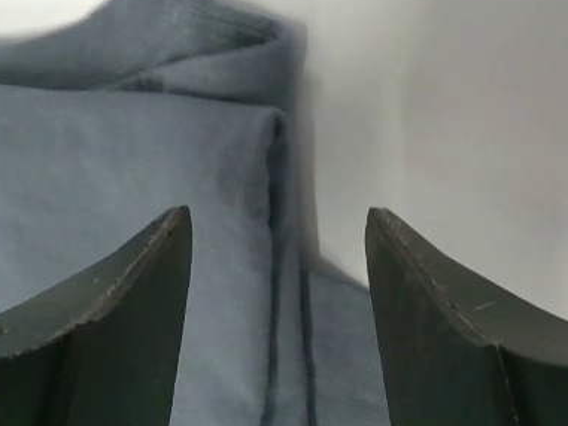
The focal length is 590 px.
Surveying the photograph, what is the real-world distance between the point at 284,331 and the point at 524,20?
13.7 cm

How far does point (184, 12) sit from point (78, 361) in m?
0.17

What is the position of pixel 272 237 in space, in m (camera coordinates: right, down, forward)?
(-0.005, 0.008, 0.218)

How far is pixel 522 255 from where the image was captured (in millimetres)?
183

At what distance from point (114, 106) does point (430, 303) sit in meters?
0.17

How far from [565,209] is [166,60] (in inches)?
6.13

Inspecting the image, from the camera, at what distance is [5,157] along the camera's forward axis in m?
0.26

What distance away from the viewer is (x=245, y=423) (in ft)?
0.80

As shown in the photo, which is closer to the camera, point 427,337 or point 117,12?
point 427,337

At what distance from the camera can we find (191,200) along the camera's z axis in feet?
0.76

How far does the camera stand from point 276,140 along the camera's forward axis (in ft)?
0.69

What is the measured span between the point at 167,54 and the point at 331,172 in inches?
3.27

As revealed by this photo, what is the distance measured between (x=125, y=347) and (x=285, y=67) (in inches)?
5.32

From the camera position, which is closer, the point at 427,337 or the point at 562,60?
the point at 427,337

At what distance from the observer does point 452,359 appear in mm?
85

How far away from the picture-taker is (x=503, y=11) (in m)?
0.17

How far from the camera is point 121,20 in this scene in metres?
0.23

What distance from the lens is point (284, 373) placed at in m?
0.23

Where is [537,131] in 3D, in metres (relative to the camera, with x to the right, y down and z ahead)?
(0.077, -0.025, 0.175)

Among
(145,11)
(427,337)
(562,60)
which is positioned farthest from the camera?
(145,11)

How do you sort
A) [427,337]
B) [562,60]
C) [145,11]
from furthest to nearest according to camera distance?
[145,11], [562,60], [427,337]

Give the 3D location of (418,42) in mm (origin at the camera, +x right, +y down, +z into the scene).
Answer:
(44, -56, 186)
